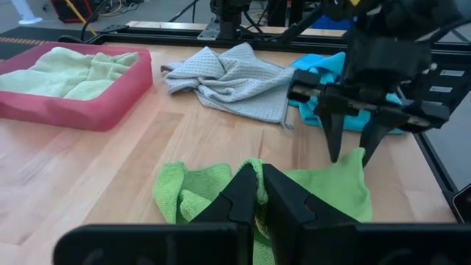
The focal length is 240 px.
Which lateral side of the fingertips, as seen in the photo, is the red tray near (93,114) on?
left
Which way does the red tray near (93,114) have to go in the picture to reach the green towel near (187,188)? Up or down?
down
How should the gripper move sideways to line up with the green towel near (187,188): to the left or to the right?
left
